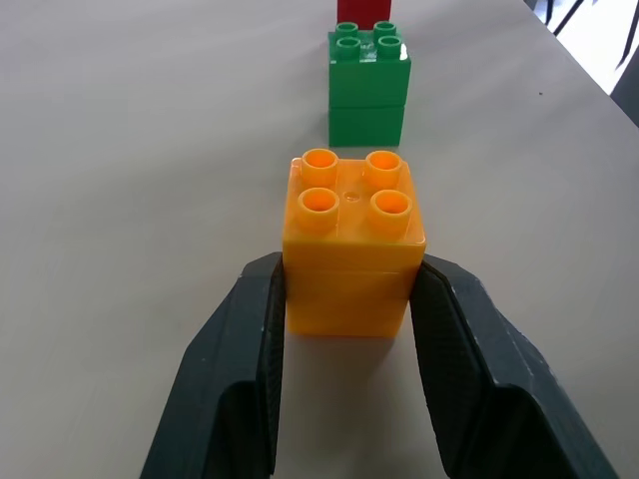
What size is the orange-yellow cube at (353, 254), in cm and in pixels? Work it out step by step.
Physical span ~ 4.6 cm
Endpoints: (351, 335), (356, 160)
Apparent span = sqrt((356 - 351)**2 + (335 - 160)**2) = 175 px
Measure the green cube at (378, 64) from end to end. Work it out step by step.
Physical span ~ 3.1 cm
Endpoints: (328, 64), (410, 64)
Apparent span = 410 - 328 = 82 px
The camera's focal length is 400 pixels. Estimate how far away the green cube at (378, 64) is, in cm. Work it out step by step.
Depth = focal length * physical span / apparent span = 400 * 3.1 / 82 = 15.1 cm
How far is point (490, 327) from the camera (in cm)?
6.8
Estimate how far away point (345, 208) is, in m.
0.09
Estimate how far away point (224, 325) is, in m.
0.07
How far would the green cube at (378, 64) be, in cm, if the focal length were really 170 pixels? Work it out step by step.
Depth = focal length * physical span / apparent span = 170 * 3.1 / 82 = 6.4 cm
